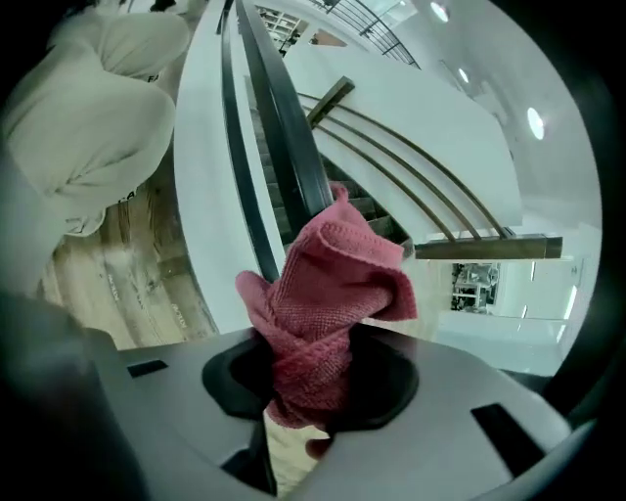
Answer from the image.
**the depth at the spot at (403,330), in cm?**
123.4cm

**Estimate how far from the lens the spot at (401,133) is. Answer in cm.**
113.1cm

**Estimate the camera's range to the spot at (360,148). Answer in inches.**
60.3in

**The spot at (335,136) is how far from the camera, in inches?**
68.6in

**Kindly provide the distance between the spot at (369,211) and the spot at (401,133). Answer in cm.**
88.5cm

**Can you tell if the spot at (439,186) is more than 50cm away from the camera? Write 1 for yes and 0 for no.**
1

